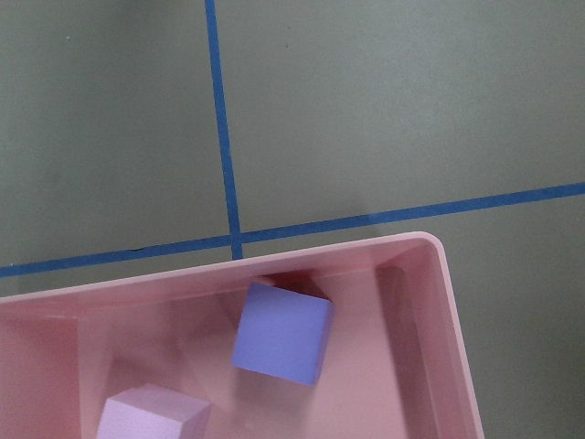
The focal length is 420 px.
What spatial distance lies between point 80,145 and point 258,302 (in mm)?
264

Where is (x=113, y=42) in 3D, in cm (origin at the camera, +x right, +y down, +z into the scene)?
(-19.2, -18.8, 45.2)

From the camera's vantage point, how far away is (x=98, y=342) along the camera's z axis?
0.384 metres

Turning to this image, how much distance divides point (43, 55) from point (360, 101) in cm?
34.9

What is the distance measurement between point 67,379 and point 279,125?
29.8 cm

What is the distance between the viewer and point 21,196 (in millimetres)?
429

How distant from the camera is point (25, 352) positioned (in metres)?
0.328

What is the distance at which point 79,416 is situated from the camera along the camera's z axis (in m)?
0.374

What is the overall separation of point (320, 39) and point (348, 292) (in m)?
0.250

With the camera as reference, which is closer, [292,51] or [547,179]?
[547,179]

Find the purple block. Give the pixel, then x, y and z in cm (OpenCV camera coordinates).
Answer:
(281, 334), at (-0.8, 8.4, 30.3)

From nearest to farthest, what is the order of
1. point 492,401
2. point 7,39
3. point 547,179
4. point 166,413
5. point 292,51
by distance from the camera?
point 166,413 < point 492,401 < point 547,179 < point 292,51 < point 7,39

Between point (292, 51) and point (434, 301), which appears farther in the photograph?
point (292, 51)

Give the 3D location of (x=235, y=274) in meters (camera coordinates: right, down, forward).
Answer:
(-0.042, 0.042, 0.310)

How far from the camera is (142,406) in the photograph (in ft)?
1.022

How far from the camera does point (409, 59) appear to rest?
406mm

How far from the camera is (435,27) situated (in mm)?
409

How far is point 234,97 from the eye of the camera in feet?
1.383
